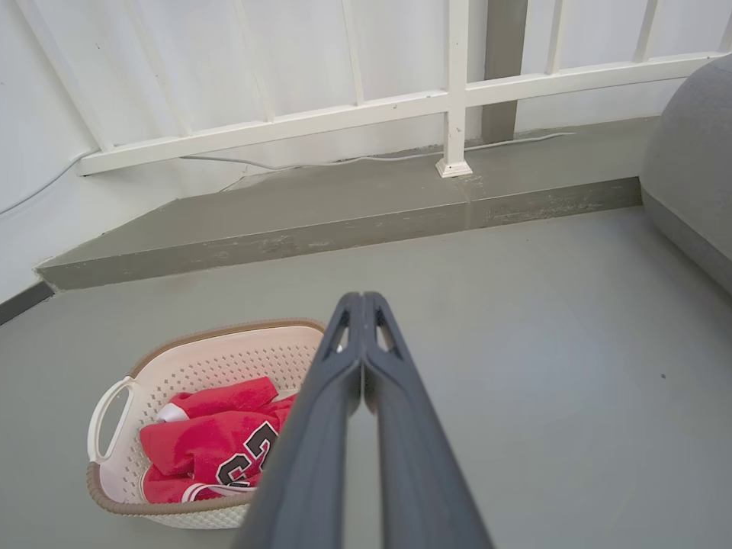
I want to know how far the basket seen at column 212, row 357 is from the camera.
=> 53.7 cm
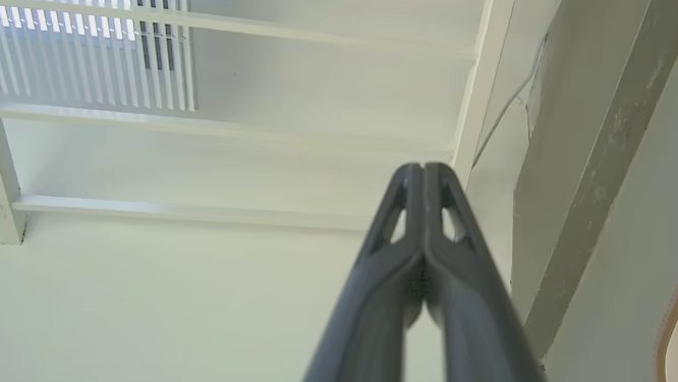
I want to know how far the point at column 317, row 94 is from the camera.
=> 112.1 cm
